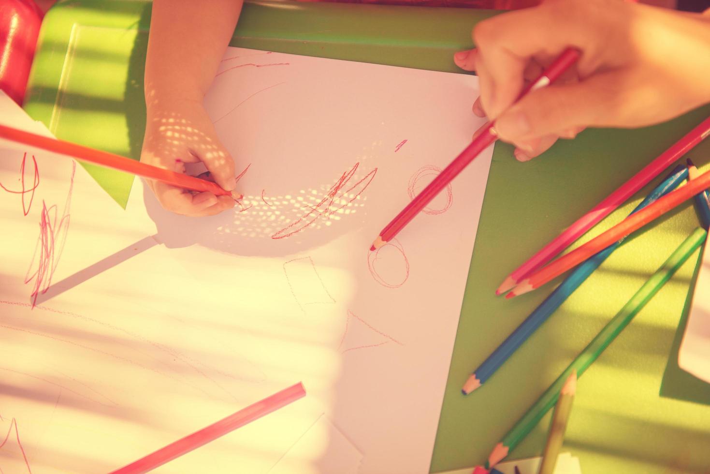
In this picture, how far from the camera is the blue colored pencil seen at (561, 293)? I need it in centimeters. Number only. 32.4
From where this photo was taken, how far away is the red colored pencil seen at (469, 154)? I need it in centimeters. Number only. 30.0
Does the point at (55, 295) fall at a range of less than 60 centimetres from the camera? Yes
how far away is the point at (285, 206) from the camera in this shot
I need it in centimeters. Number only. 36.1
